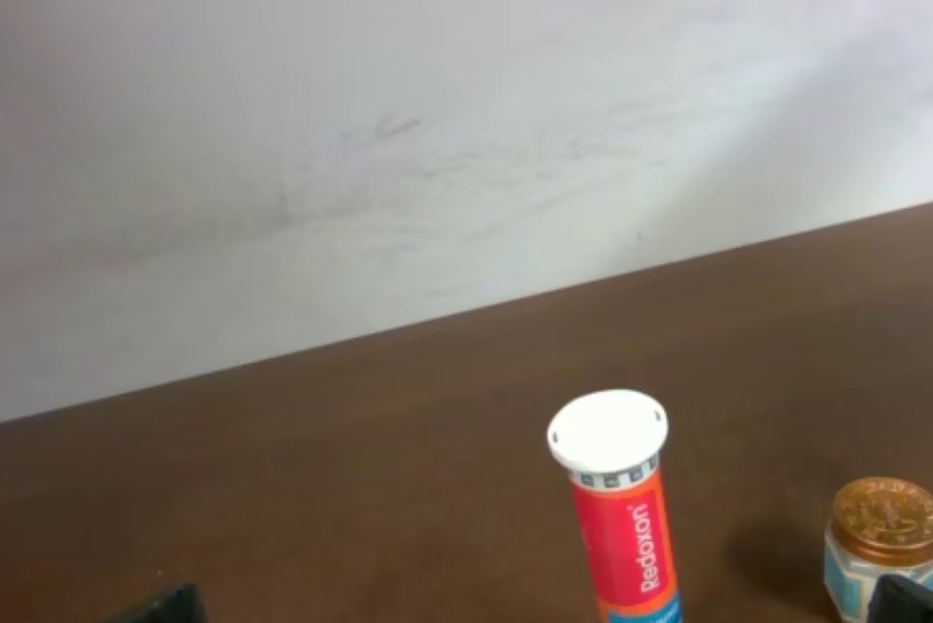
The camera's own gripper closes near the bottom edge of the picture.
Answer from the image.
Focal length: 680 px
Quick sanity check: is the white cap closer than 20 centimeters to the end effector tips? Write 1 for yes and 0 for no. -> 1
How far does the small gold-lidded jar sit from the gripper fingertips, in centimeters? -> 19.1 centimeters
